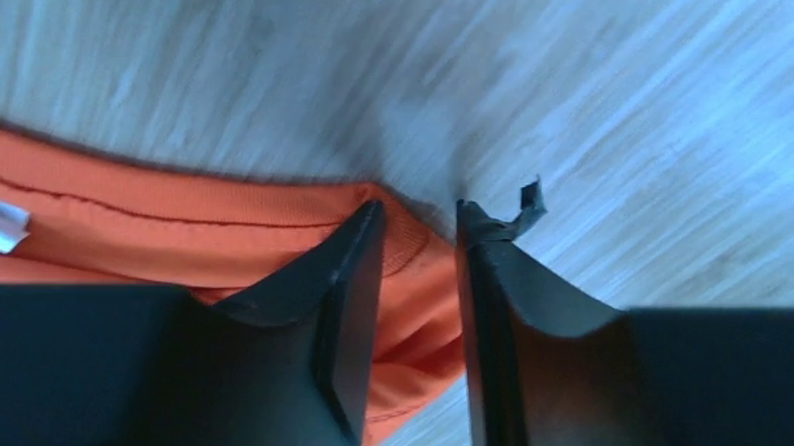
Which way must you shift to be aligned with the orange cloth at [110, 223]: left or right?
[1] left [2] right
1
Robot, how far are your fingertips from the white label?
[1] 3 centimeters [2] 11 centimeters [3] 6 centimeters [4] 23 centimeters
2
